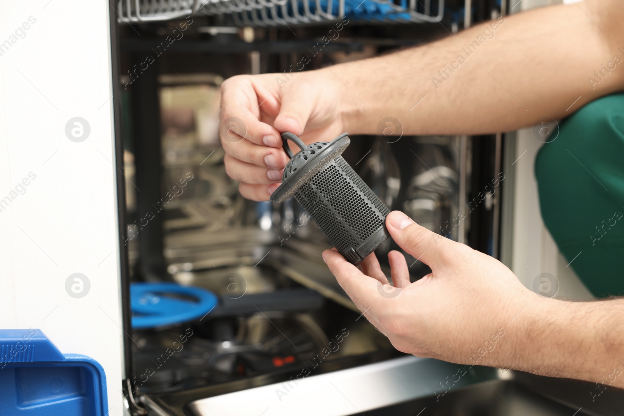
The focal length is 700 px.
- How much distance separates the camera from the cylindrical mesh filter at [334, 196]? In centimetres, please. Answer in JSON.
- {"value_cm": 54.0}
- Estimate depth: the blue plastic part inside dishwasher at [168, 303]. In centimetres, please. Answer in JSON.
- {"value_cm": 93.2}
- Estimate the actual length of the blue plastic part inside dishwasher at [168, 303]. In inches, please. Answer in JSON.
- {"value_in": 4.5}
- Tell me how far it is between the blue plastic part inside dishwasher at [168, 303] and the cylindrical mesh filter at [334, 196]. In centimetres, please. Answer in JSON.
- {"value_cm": 46.4}
